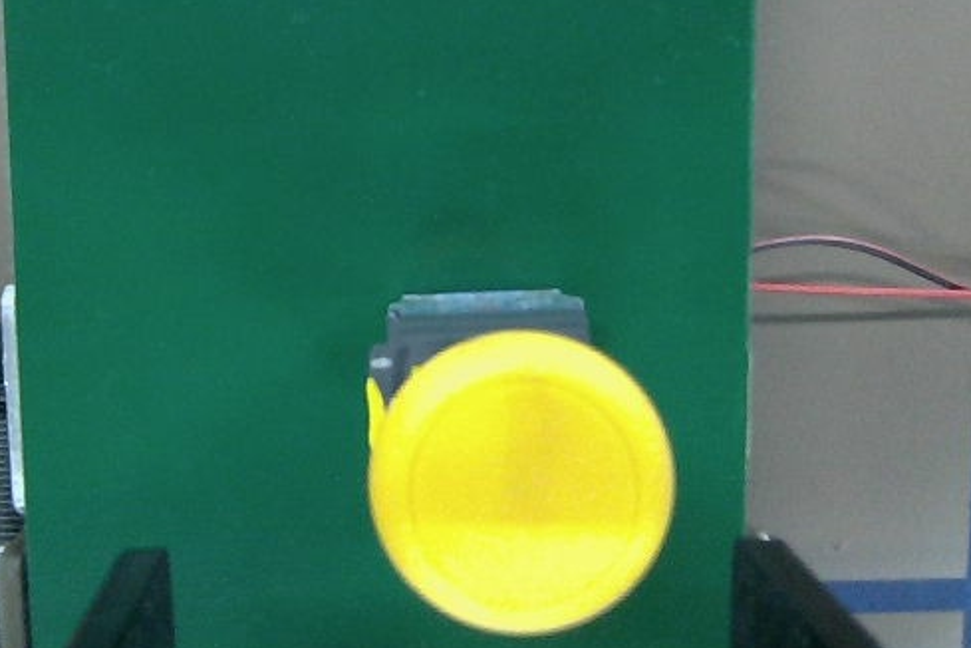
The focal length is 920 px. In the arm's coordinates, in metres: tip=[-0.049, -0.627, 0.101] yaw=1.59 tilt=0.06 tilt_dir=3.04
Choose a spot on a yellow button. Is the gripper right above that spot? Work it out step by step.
Yellow button: pixel (521, 464)
Where the gripper would land: (445, 563)
Gap right in the image ~ 0.010 m
Gap up in the image ~ 0.025 m
Image right, in the arm's axes = (cos(yaw), sin(yaw)) = (cos(1.59), sin(1.59)) = (-0.019, 1.000)
Image up, in the arm's axes = (-sin(yaw), cos(yaw)) = (-1.000, -0.019)
Move = gap right * image right + gap up * image up = 0.010 * (-0.019, 1.000) + 0.025 * (-1.000, -0.019) = (-0.025, 0.010) m
Goal = tip + move = (-0.049, -0.627) + (-0.025, 0.010) = (-0.074, -0.617) m
Length of the move = sqrt((-0.025)**2 + 0.010**2) = 0.027 m
Lined up (within 0.02 m)? 0.027 >= 0.02, so no
